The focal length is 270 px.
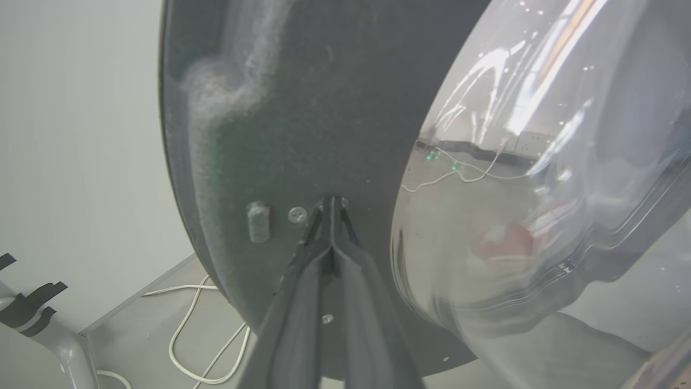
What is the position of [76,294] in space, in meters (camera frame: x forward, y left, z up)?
(0.542, 0.567, -0.229)

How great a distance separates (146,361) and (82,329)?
0.510ft

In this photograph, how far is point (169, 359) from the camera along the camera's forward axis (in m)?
0.60

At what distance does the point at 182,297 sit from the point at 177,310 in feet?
0.14

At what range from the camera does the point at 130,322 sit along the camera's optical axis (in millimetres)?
694

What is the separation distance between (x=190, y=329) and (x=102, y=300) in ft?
0.69

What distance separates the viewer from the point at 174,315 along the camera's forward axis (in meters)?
0.70

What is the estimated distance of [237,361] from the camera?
1.901 ft

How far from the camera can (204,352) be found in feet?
1.99

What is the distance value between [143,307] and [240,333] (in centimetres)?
32.9

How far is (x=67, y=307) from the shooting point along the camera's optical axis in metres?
0.53

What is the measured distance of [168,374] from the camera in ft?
1.87

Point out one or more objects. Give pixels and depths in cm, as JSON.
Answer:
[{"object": "grey stand", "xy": [60, 346], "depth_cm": 48.6}]

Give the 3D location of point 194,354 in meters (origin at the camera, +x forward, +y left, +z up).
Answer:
(0.607, 0.344, -0.389)

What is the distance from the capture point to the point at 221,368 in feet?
1.88
